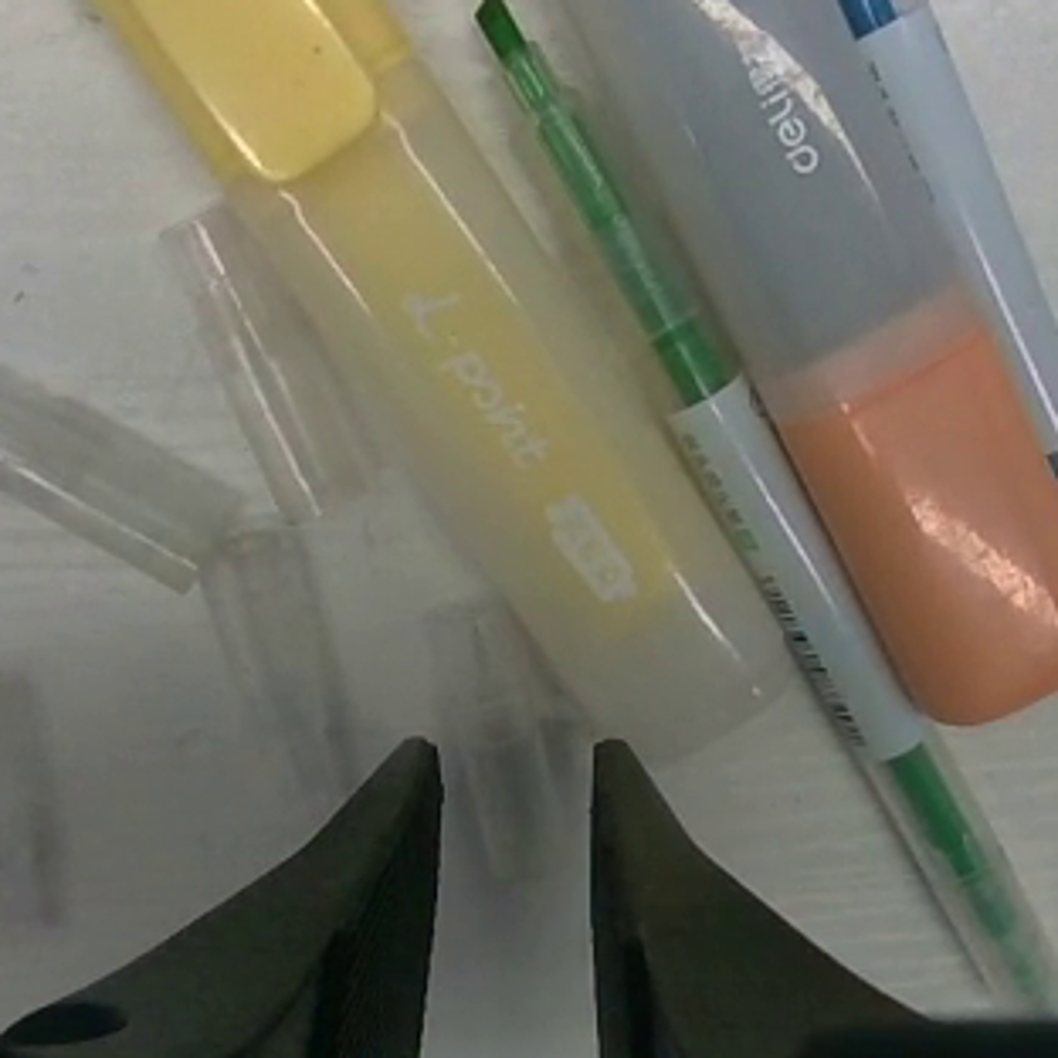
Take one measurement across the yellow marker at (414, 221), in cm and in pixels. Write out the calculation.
Physical size ≈ 2.3 cm
Opposite edges: (303, 297), (491, 170)
Size in the image = sqrt((491 - 303)^2 + (297 - 170)^2) = 227 px
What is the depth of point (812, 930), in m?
0.169
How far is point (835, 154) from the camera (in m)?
0.127
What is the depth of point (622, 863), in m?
0.112
